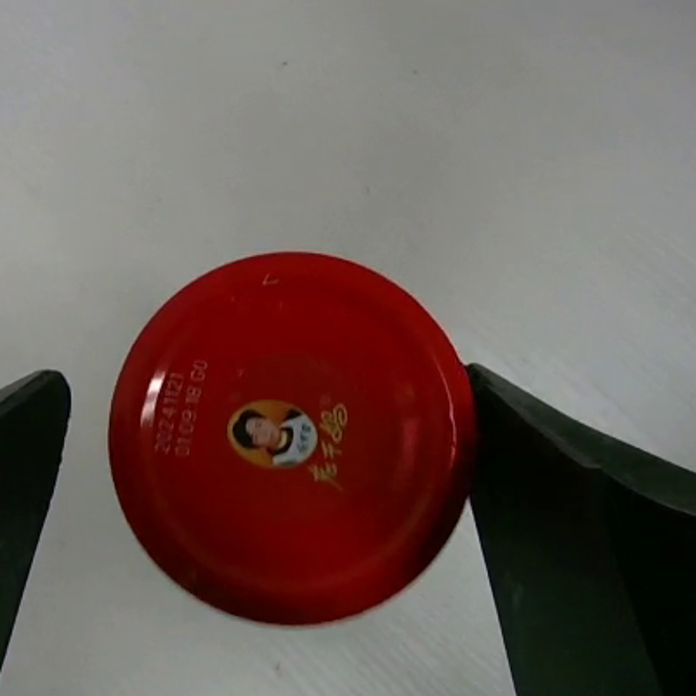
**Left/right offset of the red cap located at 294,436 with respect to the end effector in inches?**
0.3 in right

